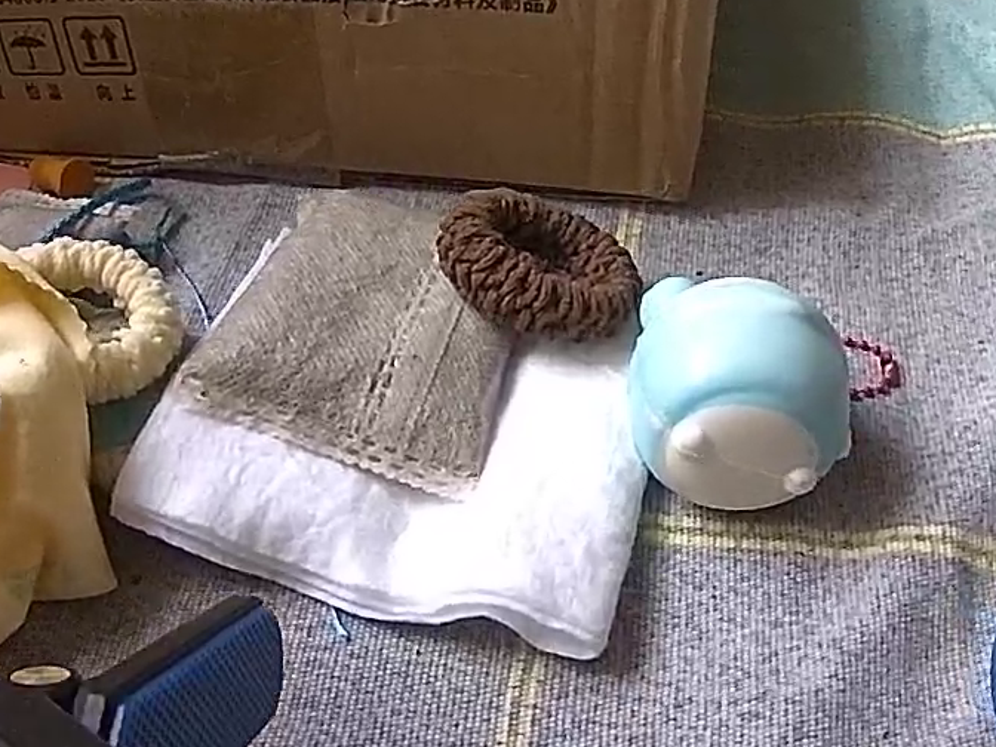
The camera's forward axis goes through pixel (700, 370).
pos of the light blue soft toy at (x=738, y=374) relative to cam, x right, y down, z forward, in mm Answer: (18, 3, 210)
